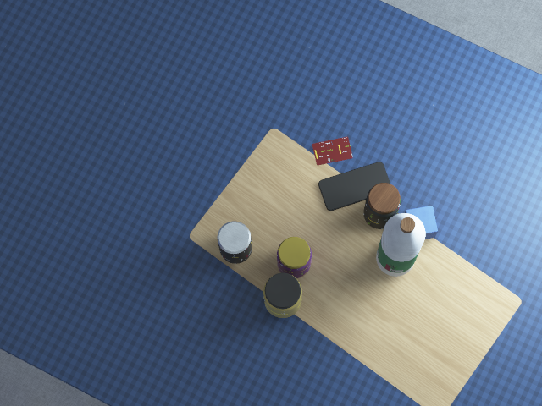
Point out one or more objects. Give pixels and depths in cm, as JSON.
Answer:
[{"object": "card", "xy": [332, 150], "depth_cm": 297.5}]

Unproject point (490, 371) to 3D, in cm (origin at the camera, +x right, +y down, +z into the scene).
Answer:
(48.7, 37.5, 284.0)

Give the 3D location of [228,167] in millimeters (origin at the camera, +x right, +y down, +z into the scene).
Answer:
(-99, -81, 2970)

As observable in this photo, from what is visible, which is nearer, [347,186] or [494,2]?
[347,186]

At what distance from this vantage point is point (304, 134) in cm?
298.9

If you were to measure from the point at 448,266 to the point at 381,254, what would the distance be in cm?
19.6

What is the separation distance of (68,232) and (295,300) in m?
0.563

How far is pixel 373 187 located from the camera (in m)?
2.807

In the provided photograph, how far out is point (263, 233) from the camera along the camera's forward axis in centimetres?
292.7

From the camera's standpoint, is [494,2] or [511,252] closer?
[511,252]

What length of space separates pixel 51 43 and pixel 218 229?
2.009 feet

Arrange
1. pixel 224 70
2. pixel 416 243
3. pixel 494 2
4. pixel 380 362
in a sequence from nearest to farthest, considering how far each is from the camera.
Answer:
pixel 416 243 → pixel 380 362 → pixel 224 70 → pixel 494 2

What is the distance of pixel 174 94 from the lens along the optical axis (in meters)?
3.018

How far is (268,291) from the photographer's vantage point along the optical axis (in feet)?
9.107

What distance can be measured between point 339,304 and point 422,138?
0.439 meters

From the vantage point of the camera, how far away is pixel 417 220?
8.783 ft

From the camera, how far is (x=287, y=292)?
2.775m

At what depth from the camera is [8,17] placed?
3074mm
